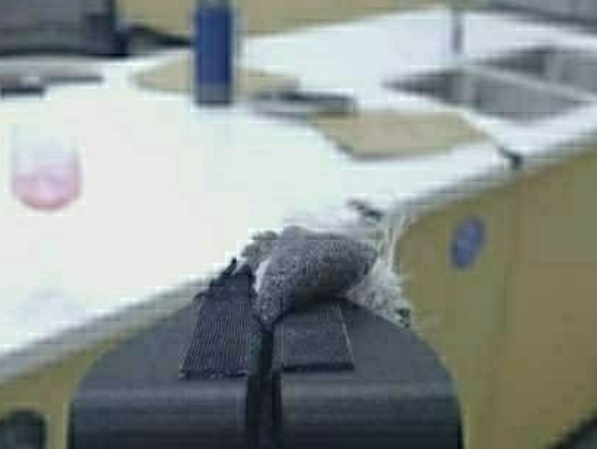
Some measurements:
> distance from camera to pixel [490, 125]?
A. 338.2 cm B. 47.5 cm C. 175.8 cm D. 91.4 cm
C
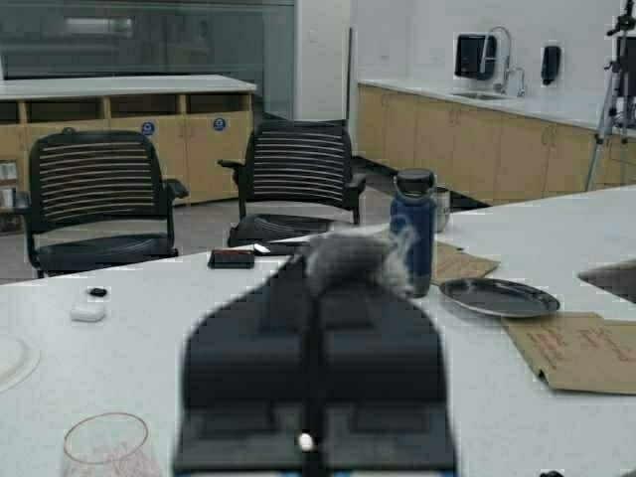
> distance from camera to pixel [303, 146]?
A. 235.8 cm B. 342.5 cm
A
